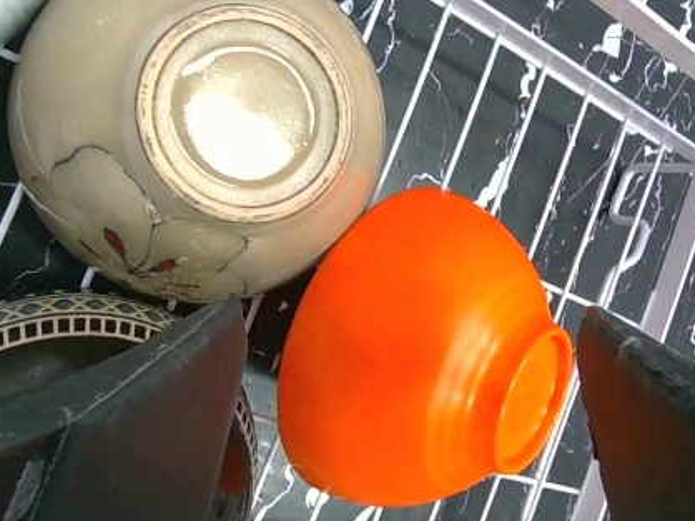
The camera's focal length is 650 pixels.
**does the tool need to go right to center on the dish rack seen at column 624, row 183
Return a boolean.**
True

**How far does the hand have to reach forward to get level with the dish rack?**
Approximately 6.6 in

**Does the direction the gripper faces take it within 2 in of the bowl seen at column 424, row 367? Return a boolean.**
True

